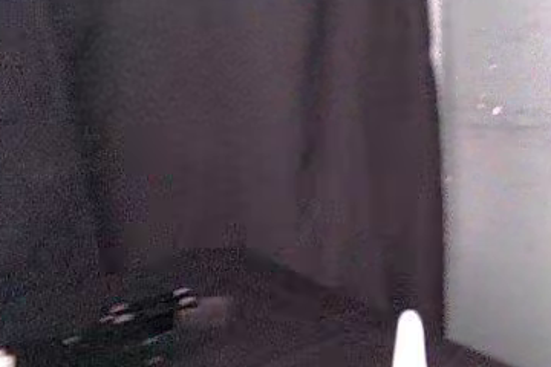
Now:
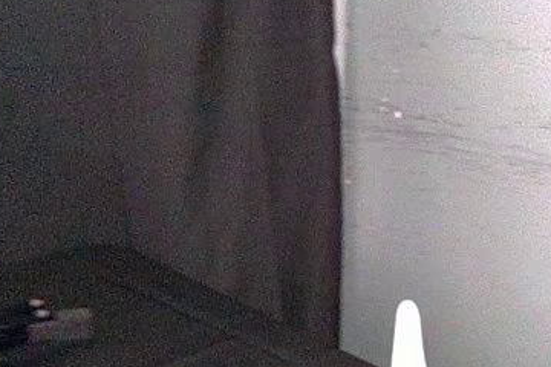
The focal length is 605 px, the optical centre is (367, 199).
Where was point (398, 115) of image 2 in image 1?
[497, 111]
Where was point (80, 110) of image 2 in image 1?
[199, 120]
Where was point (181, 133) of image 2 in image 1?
[289, 138]
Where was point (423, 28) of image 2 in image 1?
[521, 21]
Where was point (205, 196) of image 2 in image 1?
[313, 197]
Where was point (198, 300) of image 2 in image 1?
[314, 293]
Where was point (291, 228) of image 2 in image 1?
[395, 226]
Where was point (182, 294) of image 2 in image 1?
[299, 288]
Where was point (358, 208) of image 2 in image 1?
[460, 204]
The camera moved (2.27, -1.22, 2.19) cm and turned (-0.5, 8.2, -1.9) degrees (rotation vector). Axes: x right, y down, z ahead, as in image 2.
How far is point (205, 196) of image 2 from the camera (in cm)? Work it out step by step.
Same point in image 1: (313, 197)
Lens distortion: small
Without the rotation = (313, 197) rotated by (0.5, -8.2, 1.9) degrees = (224, 188)
Disparity in x = 224 - 205 = 19 px
Pixels from centre = 224 - 367 = -143 px
Depth = (focal length * move right - pixels from centre * move ahead) / disparity = (605 * 2.27 - (-143) * 2.19) / 19 = (1373.35 - (-313.17)) / 19 = 1686.52 / 19 = 88.8 cm
